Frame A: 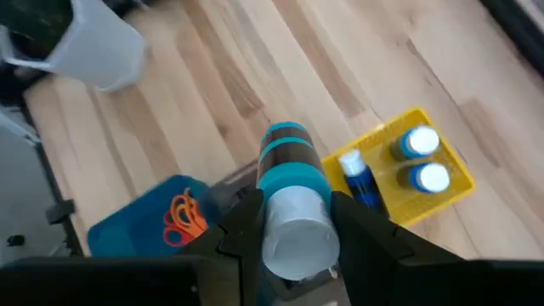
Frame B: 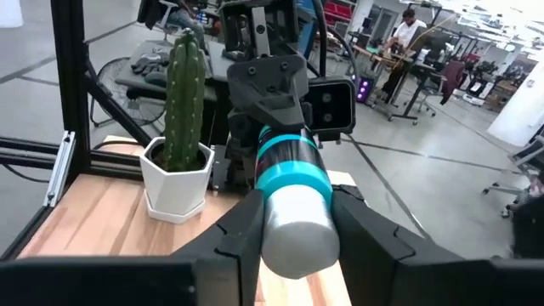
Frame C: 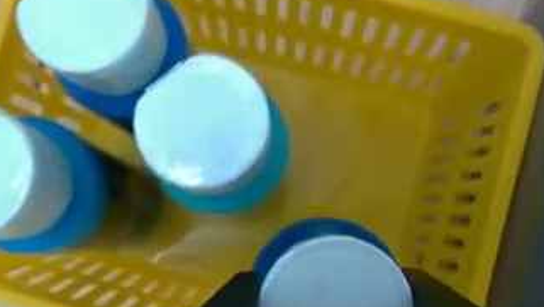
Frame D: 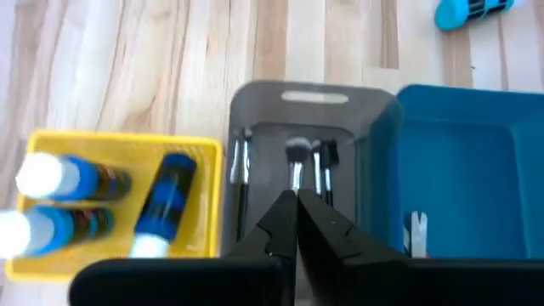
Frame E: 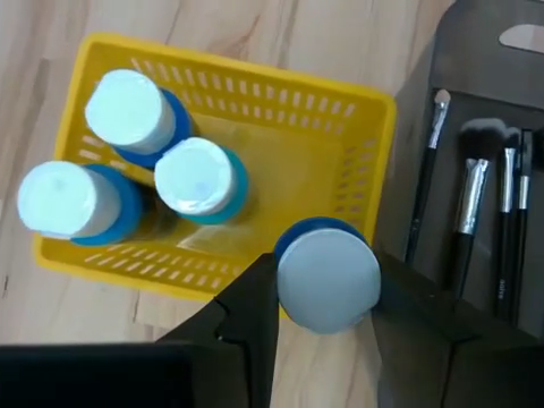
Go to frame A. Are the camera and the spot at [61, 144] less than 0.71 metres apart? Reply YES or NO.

YES

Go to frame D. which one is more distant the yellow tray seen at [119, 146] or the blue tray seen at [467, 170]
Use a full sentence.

Between the yellow tray seen at [119, 146] and the blue tray seen at [467, 170], the greater distance from the camera belongs to the blue tray.

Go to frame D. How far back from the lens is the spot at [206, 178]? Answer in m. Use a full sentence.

From the lens, the spot at [206, 178] is about 0.275 metres away.

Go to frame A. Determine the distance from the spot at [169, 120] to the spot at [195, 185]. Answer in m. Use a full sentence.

Measured point to point, the spot at [169, 120] and the spot at [195, 185] are 0.141 metres apart.

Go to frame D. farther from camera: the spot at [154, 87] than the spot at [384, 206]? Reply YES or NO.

YES

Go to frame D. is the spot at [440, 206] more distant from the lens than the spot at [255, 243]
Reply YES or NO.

YES

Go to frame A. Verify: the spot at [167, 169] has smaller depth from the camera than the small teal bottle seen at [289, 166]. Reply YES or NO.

NO

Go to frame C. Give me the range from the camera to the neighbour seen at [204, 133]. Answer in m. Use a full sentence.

The range from the camera to the neighbour seen at [204, 133] is 0.109 metres.

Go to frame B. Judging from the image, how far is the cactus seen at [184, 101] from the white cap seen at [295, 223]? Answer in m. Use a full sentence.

The distance from the cactus seen at [184, 101] to the white cap seen at [295, 223] is 0.430 metres.

